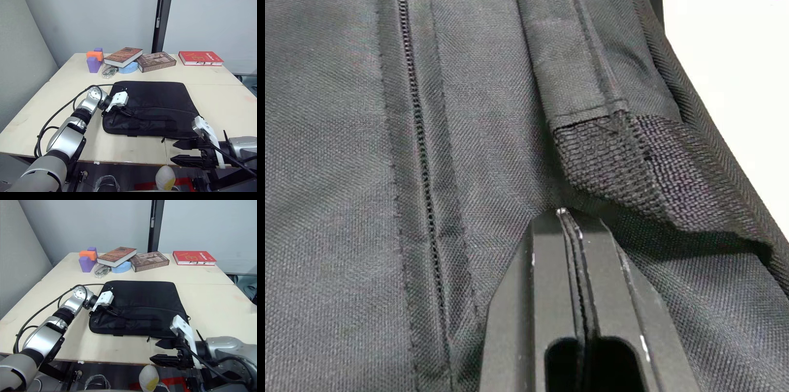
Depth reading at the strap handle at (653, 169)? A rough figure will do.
9 centimetres.

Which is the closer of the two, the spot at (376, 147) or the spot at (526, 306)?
The spot at (526, 306).

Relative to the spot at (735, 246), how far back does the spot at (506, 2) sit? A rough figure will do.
3 centimetres.

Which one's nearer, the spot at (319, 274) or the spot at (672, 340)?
The spot at (672, 340).

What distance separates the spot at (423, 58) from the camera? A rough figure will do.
12 centimetres.

